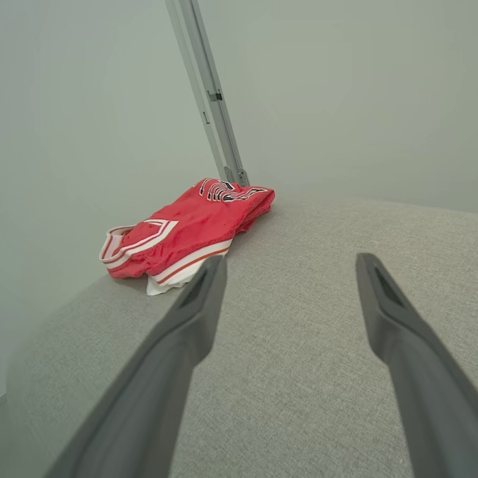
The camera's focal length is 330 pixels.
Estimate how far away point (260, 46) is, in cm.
87.7
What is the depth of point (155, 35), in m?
0.836
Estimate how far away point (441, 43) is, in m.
0.622
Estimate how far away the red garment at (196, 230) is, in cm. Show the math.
True size ≈ 25.5 cm
Edges: (112, 276), (272, 190)
Size in the image = √((272 − 112)² + (276 − 190)²) = 182 px
Depth = focal length × true size / size in the image = 330 × 25.5 / 182 = 46.2 cm
